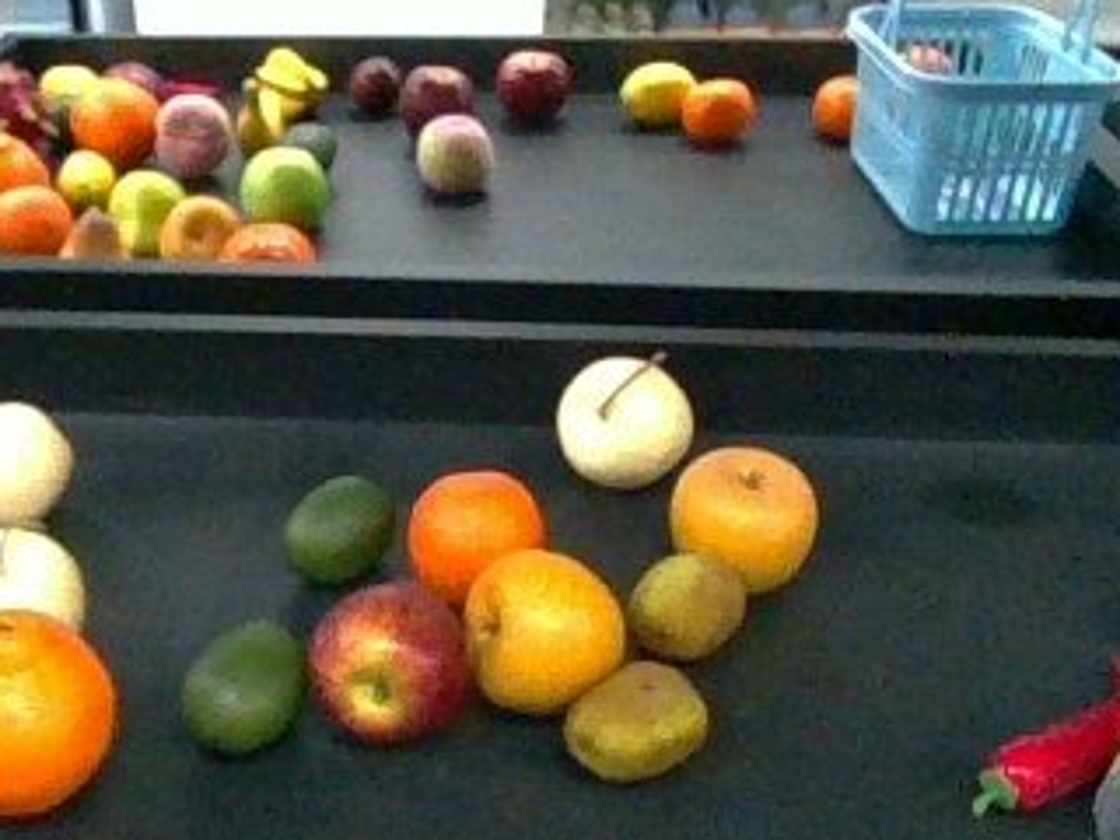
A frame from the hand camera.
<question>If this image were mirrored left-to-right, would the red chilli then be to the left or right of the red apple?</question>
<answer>left</answer>
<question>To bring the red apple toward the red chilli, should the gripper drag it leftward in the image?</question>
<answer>no</answer>
